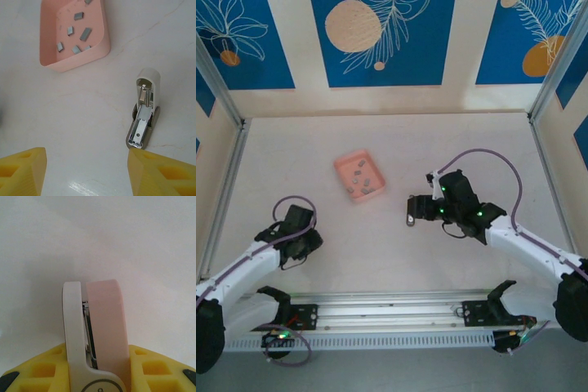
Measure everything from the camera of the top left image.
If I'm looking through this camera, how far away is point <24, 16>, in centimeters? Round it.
About 43cm.

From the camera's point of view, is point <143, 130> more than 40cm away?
No.

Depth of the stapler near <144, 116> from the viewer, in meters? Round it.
About 0.20m.

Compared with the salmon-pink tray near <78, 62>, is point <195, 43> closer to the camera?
Yes.

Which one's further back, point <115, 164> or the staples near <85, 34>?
The staples near <85, 34>.

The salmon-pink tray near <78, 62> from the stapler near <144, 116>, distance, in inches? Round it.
About 6in.

